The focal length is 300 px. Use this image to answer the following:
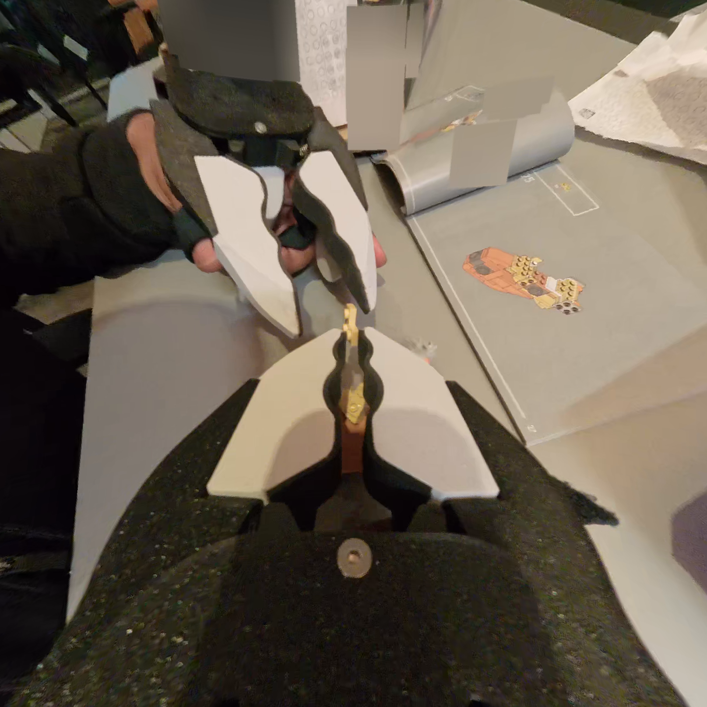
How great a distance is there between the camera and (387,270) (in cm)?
22.3

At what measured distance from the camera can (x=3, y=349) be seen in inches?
8.09

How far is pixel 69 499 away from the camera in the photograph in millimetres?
191

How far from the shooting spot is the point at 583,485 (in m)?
0.14

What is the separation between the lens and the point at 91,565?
17.1 centimetres

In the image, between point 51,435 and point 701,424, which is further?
point 51,435

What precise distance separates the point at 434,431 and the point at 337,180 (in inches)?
5.75

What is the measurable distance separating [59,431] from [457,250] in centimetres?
30.9

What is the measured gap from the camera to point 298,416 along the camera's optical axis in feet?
0.27

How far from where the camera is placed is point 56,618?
0.16 meters

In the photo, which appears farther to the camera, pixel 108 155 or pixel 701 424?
pixel 108 155

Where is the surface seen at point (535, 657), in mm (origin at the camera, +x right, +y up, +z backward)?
(25, -41, -40)

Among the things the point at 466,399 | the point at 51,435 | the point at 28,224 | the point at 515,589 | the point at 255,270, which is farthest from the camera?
the point at 28,224

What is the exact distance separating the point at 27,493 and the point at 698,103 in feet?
1.62

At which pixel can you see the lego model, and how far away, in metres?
(352, 405), 0.145 metres

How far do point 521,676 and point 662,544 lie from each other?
14.8 cm

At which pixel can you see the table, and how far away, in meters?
[172,382], 0.217 meters

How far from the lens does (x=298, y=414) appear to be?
3.26 inches

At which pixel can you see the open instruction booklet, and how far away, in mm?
(573, 344), 169 mm

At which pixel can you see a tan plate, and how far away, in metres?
(350, 319), 0.141 metres

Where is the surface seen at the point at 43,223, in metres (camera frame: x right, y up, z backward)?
(-0.249, 0.104, -0.238)
